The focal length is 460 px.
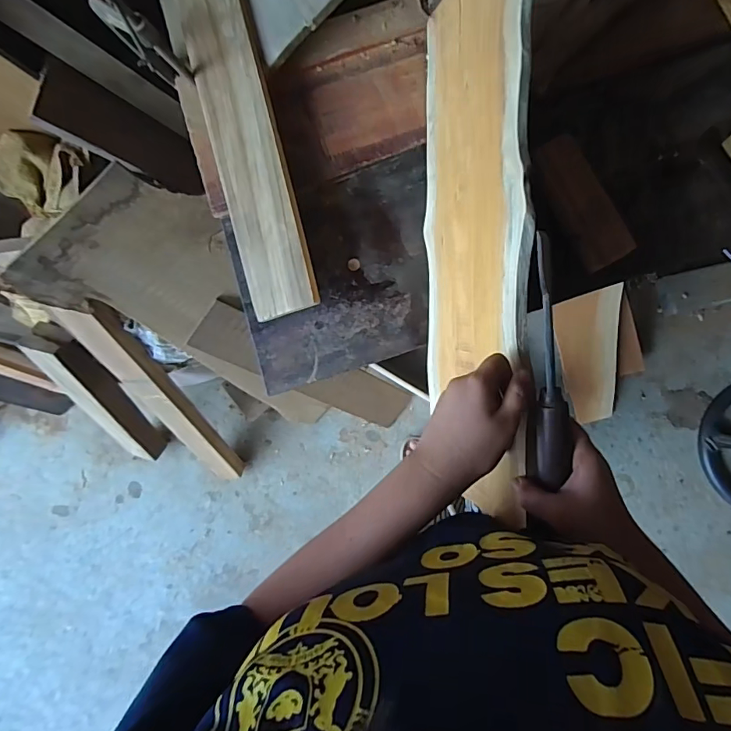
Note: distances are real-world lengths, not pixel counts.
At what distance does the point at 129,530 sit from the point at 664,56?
1.734m

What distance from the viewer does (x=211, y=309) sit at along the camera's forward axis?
1.054m

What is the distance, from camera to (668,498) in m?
1.264

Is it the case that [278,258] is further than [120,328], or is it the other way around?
[120,328]

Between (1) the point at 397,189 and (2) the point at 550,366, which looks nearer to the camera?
(2) the point at 550,366

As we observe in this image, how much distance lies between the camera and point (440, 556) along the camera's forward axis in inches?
12.37

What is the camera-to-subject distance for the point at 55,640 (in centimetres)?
155.1

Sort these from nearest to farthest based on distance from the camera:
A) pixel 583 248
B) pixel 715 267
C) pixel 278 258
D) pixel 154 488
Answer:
pixel 583 248 < pixel 278 258 < pixel 715 267 < pixel 154 488

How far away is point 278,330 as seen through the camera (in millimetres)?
672

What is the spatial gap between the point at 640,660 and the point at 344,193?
2.033 ft

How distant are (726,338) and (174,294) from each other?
147.0 cm

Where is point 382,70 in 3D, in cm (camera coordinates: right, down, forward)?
(2.8, -43.6, 65.0)

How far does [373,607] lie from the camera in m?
0.261

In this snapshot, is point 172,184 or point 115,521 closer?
point 172,184

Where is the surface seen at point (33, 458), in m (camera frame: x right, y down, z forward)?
(-1.043, 0.285, 1.641)

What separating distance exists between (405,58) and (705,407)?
4.129 ft

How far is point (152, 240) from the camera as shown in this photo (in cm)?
90.6

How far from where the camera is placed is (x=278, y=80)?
0.642 metres

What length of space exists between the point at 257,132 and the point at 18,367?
1142 millimetres

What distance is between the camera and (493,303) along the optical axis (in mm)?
458

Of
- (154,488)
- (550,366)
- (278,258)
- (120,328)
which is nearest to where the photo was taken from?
(550,366)

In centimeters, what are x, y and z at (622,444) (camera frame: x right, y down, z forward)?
(75.8, 22.9, 128.9)

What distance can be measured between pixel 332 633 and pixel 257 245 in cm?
51.6
